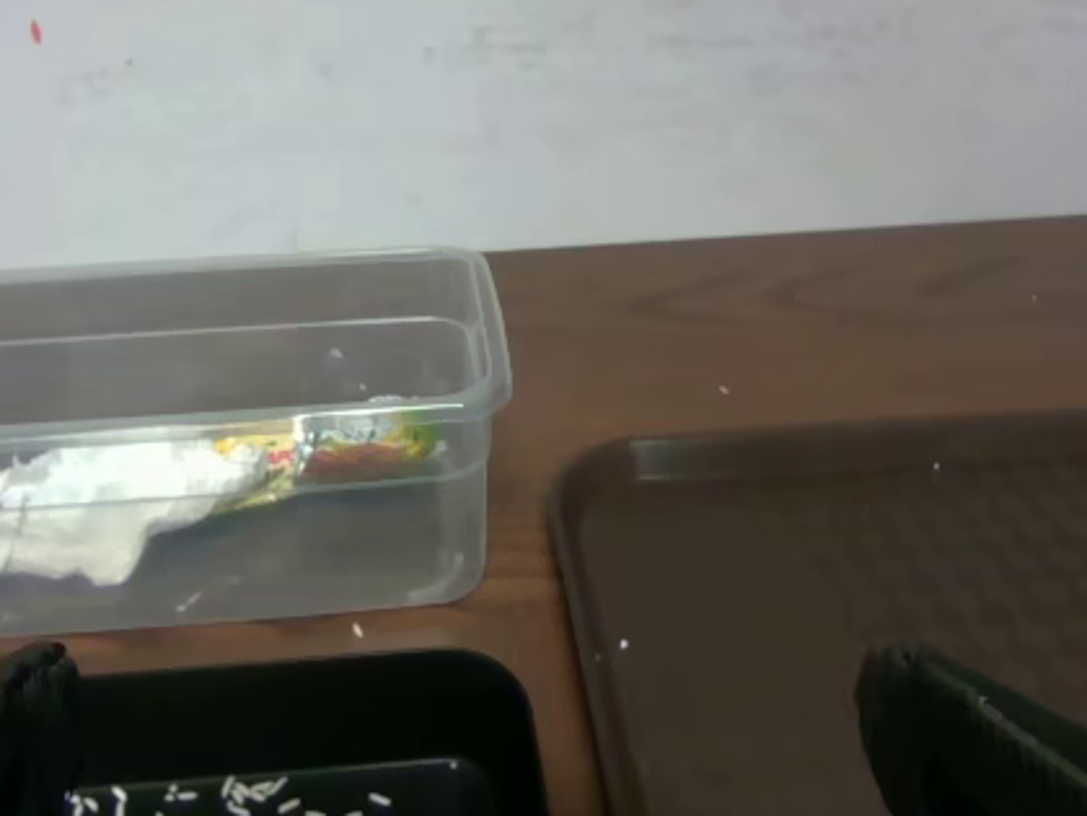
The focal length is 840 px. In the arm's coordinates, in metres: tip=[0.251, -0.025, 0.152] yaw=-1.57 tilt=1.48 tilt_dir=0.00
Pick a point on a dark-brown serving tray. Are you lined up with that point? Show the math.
Dark-brown serving tray: pixel (1059, 545)
Going straight down, the gripper lands: below the picture
Error right in the picture ≈ 0.240 m
Error up in the picture ≈ 0.193 m
Picture right, in the arm's axes = (cos(yaw), sin(yaw)) = (cos(-1.57), sin(-1.57)) = (0.001, -1.000)
Picture up, in the arm's axes = (-sin(yaw), cos(yaw)) = (1.000, 0.001)
Move = error right × picture right + error up × picture up = 0.240 × (0.001, -1.000) + 0.193 × (1.000, 0.001) = (0.193, -0.240) m
Target = tip + move = (0.251, -0.025) + (0.193, -0.240) = (0.444, -0.265) m
Distance to move = √(0.193² + (-0.240)²) = 0.308 m
Lined up (within 0.02 m)? 0.308 ≥ 0.02, so no
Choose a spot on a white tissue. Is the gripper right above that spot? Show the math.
White tissue: pixel (91, 496)
Going straight down, the gripper lands: below the picture
Error right in the picture ≈ -0.124 m
Error up in the picture ≈ 0.152 m
Picture right, in the arm's axes = (cos(yaw), sin(yaw)) = (cos(-1.57), sin(-1.57)) = (0.001, -1.000)
Picture up, in the arm's axes = (-sin(yaw), cos(yaw)) = (1.000, 0.001)
Move = error right × picture right + error up × picture up = -0.124 × (0.001, -1.000) + 0.152 × (1.000, 0.001) = (0.152, 0.124) m
Target = tip + move = (0.251, -0.025) + (0.152, 0.124) = (0.403, 0.099) m
Distance to move = √(0.152² + 0.124²) = 0.196 m
Lined up (within 0.02 m)? 0.196 ≥ 0.02, so no
